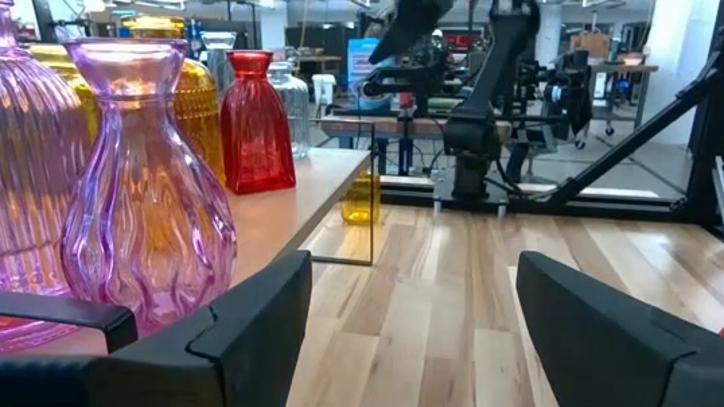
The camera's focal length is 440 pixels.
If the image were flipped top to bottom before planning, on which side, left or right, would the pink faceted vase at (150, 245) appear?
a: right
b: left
b
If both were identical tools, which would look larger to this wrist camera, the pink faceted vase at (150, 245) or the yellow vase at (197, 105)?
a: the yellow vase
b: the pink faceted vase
b
